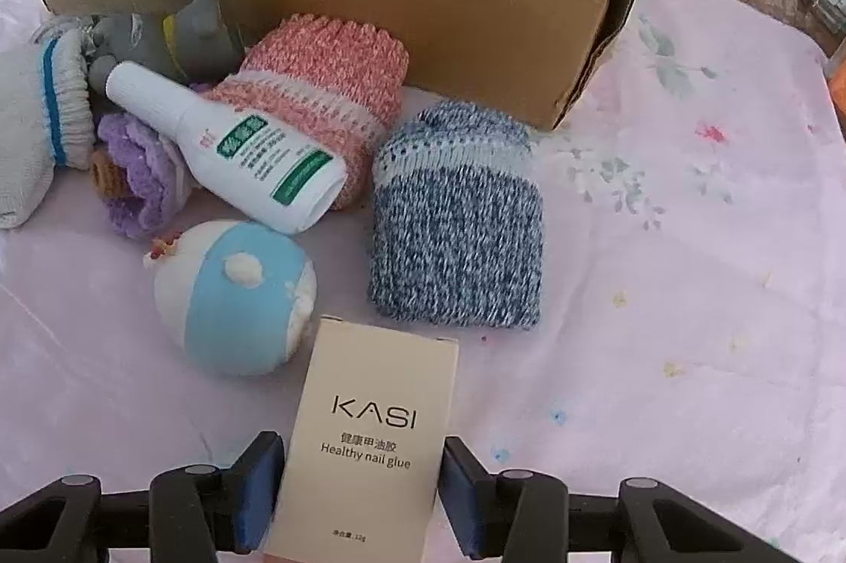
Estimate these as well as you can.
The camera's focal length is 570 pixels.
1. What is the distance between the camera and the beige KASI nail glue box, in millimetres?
122 millimeters
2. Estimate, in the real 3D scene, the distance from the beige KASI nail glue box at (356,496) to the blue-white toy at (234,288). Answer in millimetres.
62 millimeters
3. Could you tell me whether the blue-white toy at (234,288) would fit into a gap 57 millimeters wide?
yes
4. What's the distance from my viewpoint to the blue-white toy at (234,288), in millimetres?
145 millimeters
